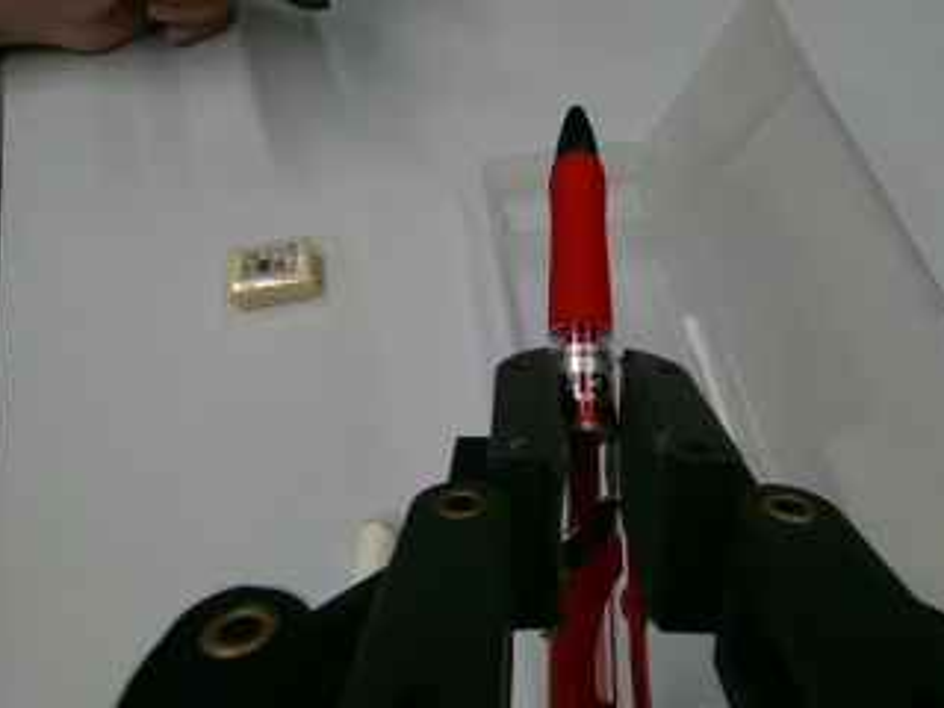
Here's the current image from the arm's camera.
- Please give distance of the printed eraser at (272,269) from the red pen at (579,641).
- 212 millimetres
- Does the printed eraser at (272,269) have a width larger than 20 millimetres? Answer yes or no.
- yes
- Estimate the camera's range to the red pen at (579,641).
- 82 millimetres
